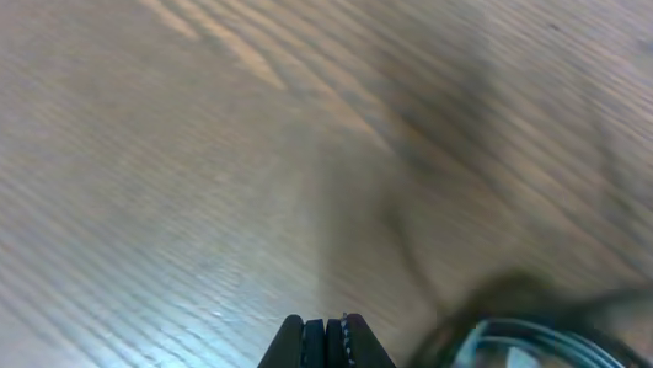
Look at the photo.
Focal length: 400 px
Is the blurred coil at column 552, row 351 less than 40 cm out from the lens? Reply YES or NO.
YES.
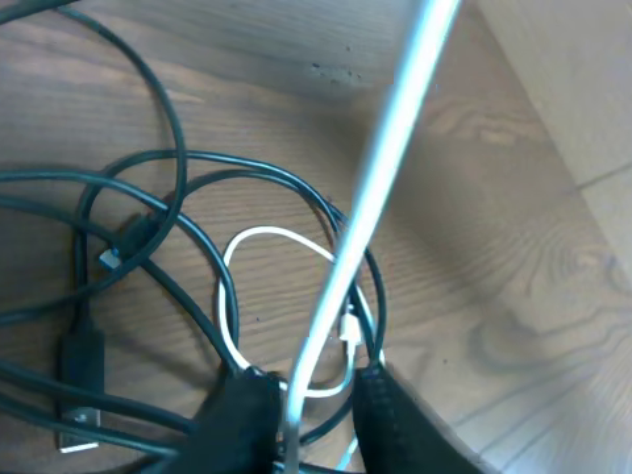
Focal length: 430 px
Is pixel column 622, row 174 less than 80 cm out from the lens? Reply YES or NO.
YES.
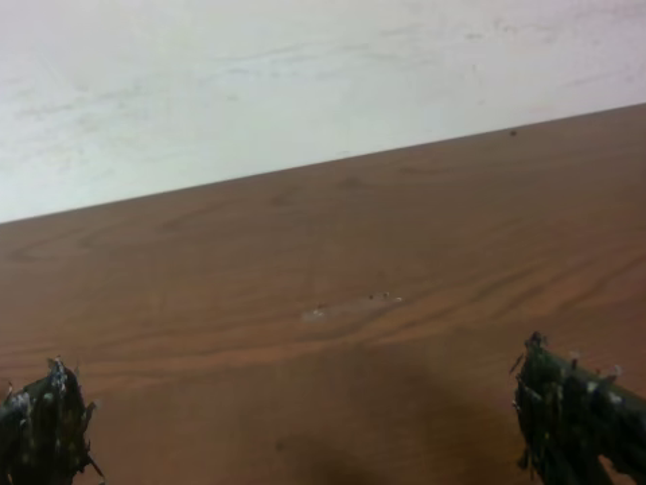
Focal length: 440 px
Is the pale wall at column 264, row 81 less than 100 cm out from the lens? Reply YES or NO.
YES.
